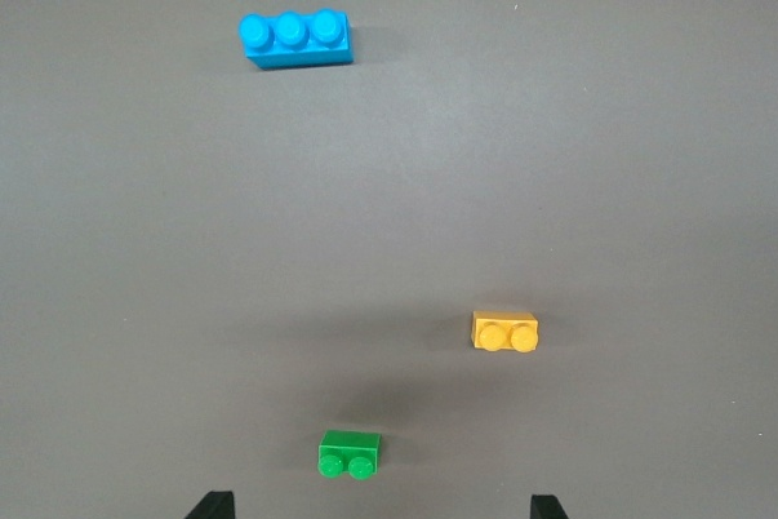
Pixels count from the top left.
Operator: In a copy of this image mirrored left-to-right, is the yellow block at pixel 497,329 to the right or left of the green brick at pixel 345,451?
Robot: left
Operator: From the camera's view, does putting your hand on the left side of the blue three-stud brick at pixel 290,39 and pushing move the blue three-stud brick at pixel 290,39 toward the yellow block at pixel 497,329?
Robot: yes
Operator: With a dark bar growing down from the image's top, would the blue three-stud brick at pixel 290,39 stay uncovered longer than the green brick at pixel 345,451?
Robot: no
